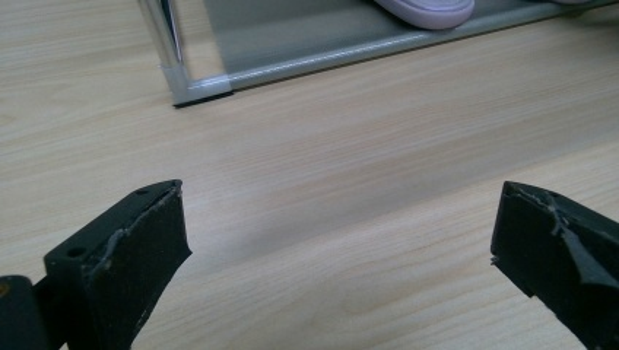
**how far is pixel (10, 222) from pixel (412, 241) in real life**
7.7 inches

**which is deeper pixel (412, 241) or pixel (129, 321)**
pixel (412, 241)

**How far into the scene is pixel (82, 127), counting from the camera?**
7.4 inches

